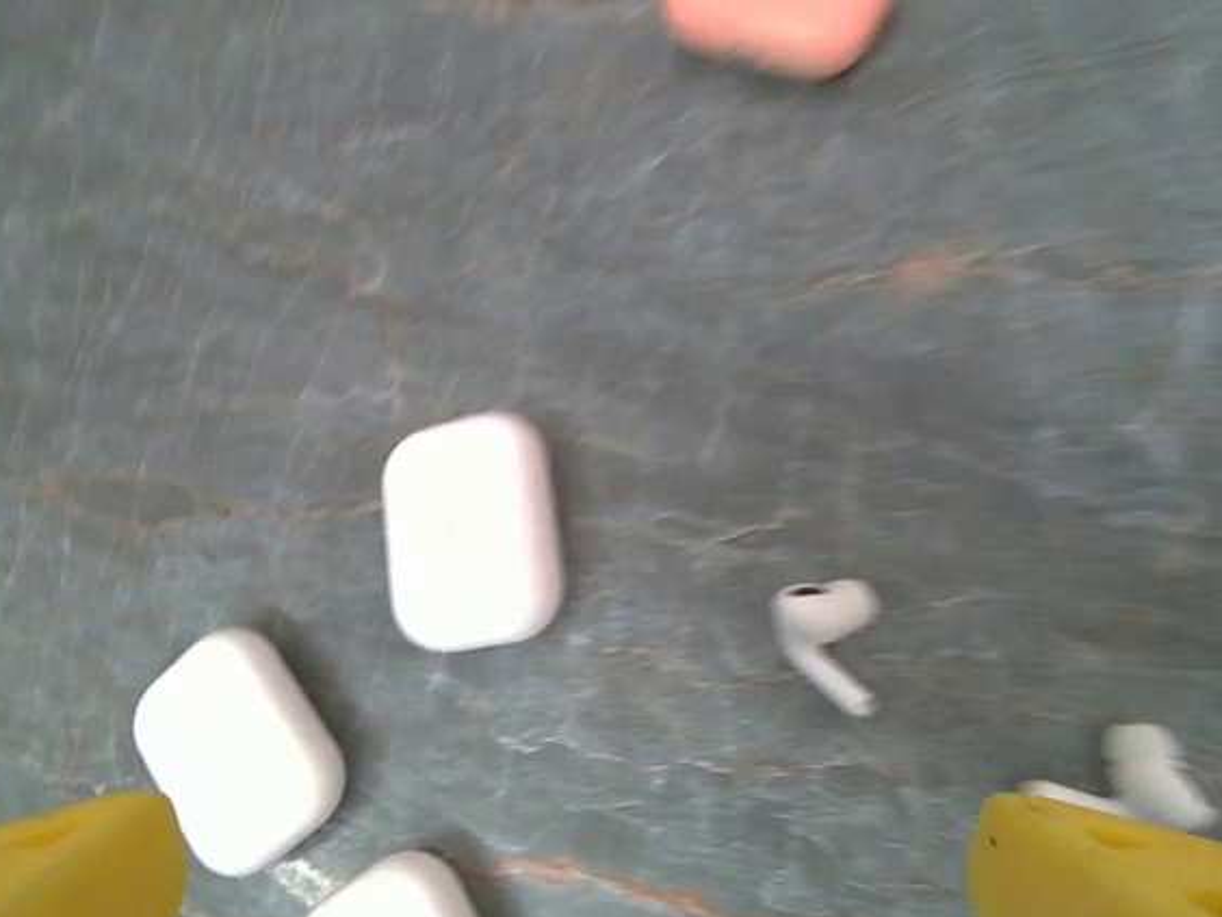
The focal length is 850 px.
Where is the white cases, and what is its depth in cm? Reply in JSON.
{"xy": [239, 746], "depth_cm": 21.4}
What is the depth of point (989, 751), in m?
0.189
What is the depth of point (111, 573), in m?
0.258
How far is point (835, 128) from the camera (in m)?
0.231
